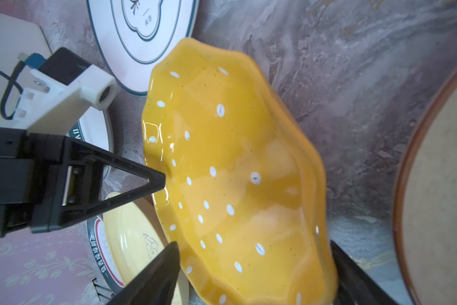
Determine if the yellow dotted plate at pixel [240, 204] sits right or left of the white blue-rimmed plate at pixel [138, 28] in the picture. Right.
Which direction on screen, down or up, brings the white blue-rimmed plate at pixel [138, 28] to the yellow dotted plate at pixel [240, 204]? Down.
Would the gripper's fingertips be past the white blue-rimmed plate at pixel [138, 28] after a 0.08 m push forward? Nope.
